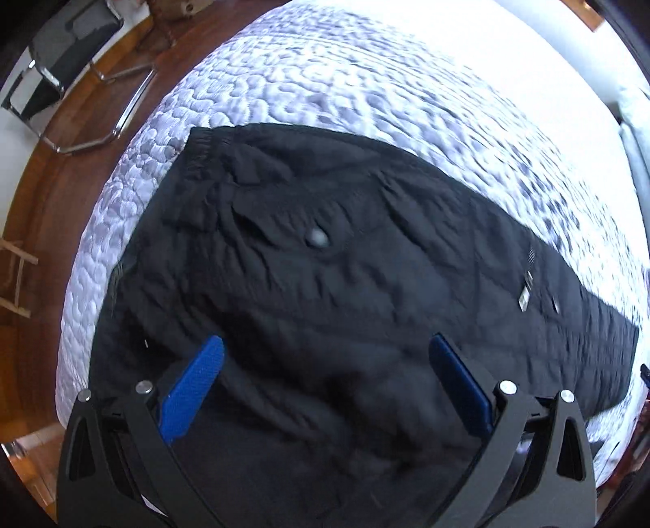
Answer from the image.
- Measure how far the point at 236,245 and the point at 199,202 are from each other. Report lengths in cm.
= 5.5
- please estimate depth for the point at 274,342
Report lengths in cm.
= 15.3
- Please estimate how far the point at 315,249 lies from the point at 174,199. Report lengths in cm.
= 13.2
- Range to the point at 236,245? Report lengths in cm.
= 17.3
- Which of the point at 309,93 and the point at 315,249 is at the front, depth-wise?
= point at 315,249
